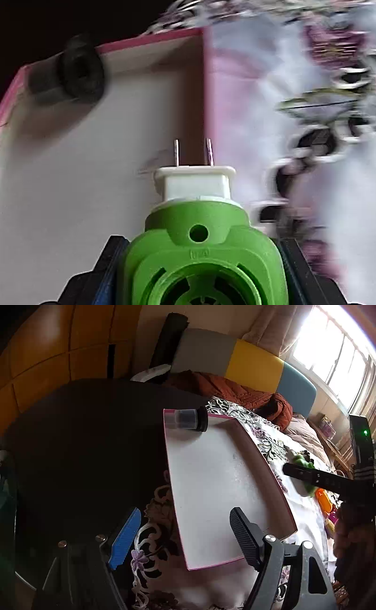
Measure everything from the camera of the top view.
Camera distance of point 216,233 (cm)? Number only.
9.4
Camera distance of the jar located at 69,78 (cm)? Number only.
25.3
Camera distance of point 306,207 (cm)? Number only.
19.2
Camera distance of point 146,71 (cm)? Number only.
29.3
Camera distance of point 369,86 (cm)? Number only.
23.5
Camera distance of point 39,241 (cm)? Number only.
21.7
